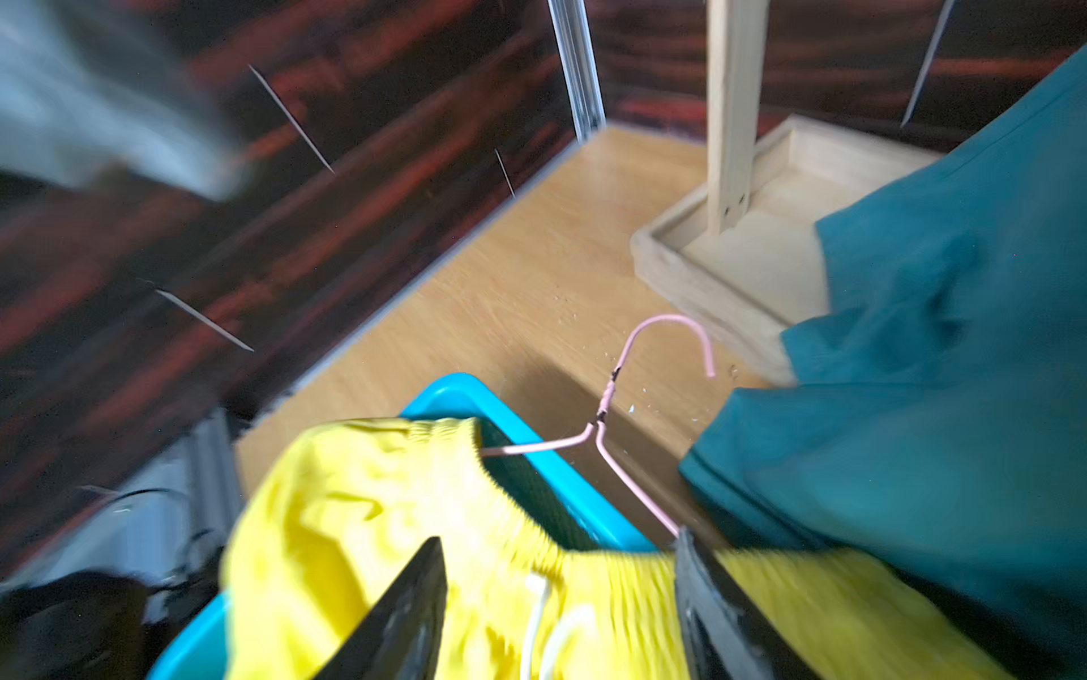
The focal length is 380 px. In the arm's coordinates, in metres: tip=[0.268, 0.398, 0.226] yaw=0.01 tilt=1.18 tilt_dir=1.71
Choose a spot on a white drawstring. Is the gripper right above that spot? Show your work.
White drawstring: at (579, 617)
Where the gripper would land: (615, 607)
Offset right in the picture ≈ -0.017 m
Offset up in the picture ≈ -0.003 m
Picture right, in the arm's axes = (cos(yaw), sin(yaw)) = (cos(0.01), sin(0.01)) = (1.000, 0.010)
Picture up, in the arm's axes = (-sin(yaw), cos(yaw)) = (-0.010, 1.000)
Move = offset right · picture right + offset up · picture up = -0.017 · (1.000, 0.010) + (-0.003) · (-0.010, 1.000) = (-0.017, -0.003) m
Goal = tip + move = (0.268, 0.398) + (-0.017, -0.003) = (0.251, 0.395) m
Distance to move = √((-0.017)² + (-0.003)²) = 0.017 m
Lined up (within 0.02 m)? 0.017 < 0.02, so yes
